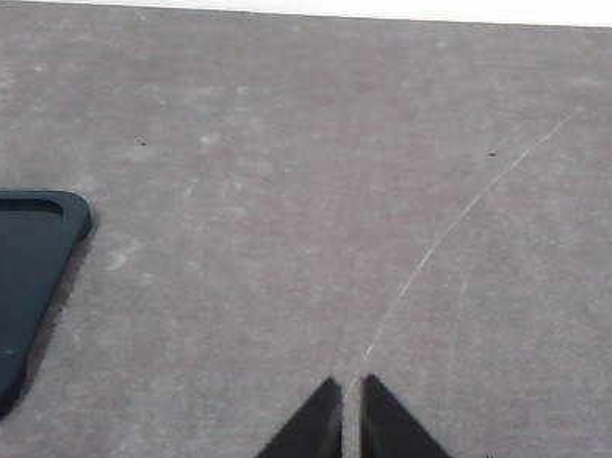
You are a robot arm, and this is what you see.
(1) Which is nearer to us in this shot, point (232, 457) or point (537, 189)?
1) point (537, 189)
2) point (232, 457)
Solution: 2
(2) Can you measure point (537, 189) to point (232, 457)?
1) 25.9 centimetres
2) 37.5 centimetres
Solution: 1
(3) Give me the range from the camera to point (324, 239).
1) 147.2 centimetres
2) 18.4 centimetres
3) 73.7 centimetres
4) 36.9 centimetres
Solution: 4
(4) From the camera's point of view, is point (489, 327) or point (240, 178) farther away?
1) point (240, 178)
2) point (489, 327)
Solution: 1
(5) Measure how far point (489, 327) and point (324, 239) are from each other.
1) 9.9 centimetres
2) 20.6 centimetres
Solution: 1
